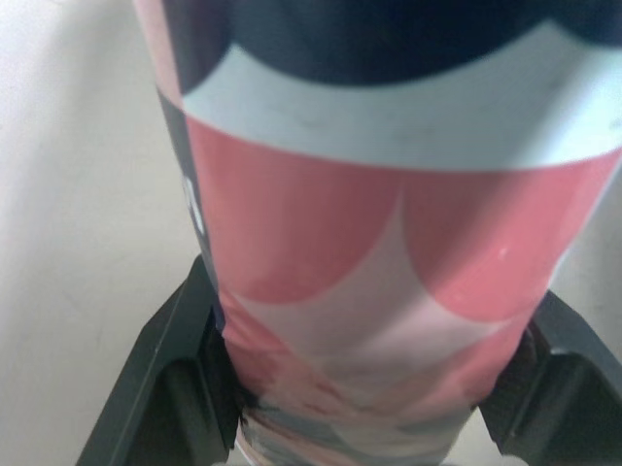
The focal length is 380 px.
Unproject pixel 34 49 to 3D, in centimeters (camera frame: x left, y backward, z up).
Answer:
(11.5, -15.5, 7.4)

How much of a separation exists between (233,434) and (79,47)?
0.537 ft

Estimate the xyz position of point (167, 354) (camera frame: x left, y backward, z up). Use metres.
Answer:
(0.022, -0.058, -0.019)

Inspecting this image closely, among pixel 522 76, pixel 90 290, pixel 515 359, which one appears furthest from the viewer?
pixel 90 290

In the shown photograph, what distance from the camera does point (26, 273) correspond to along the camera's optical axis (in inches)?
4.88

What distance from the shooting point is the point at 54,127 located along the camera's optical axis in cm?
14.3

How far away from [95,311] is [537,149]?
0.411 feet

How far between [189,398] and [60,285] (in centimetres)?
8.8

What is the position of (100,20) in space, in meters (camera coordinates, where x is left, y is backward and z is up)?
(0.090, -0.159, 0.088)

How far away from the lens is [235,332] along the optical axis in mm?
59

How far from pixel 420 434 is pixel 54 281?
0.392 feet

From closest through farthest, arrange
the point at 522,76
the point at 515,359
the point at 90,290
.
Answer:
1. the point at 522,76
2. the point at 515,359
3. the point at 90,290

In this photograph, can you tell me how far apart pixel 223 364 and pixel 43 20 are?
177 millimetres

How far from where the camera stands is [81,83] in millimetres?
149

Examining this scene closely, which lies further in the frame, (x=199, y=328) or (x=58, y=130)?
(x=58, y=130)

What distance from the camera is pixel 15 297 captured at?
121 millimetres

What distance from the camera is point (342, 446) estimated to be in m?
0.063

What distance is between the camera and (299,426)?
6.3 cm

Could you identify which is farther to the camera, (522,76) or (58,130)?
(58,130)

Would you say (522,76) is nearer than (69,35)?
Yes

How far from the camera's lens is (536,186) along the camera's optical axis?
0.158ft

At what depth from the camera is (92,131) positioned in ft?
0.466

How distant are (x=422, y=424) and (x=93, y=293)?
10.6cm
